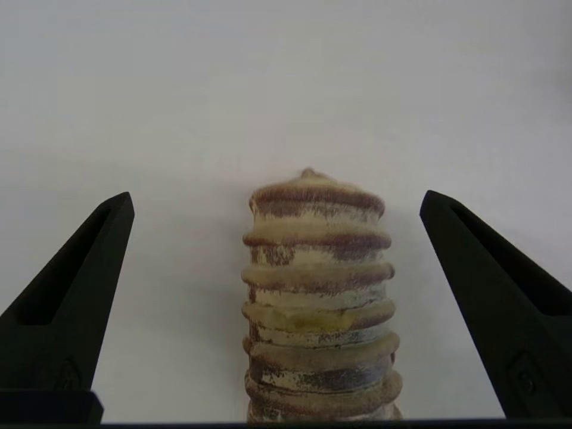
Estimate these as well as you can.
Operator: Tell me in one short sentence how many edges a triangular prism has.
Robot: A triangular prism has nine edges.
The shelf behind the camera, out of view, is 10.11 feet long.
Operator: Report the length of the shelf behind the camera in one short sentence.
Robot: The shelf is 10.11 feet long.
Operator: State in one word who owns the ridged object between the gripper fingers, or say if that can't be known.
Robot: Unknown
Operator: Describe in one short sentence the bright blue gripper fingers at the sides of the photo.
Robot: The gripper fingers are black, not bright blue.
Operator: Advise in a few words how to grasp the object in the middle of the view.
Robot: Grip gently from both sides.
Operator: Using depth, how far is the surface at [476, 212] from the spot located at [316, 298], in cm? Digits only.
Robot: 9.2
